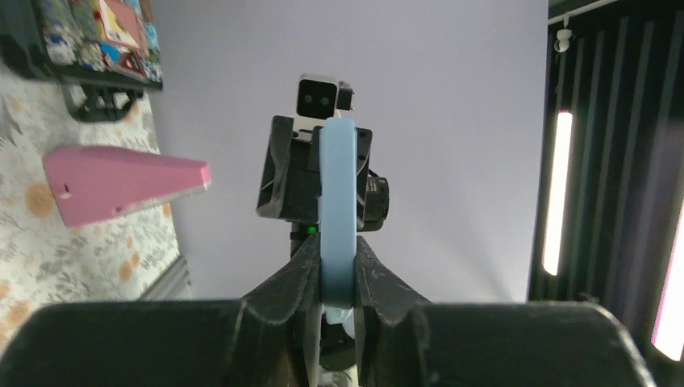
What is the distance between the camera and point <147, 196>? I need it in millimetres. A rough figure will do.
=> 499 mm
whether the light-blue phone case at <337, 185> is farther from the viewer than point <627, 58>
True or false?
=> false
Is point <601, 54> nearer the camera than point <33, 253>, or is it the reverse?
=> point <33, 253>
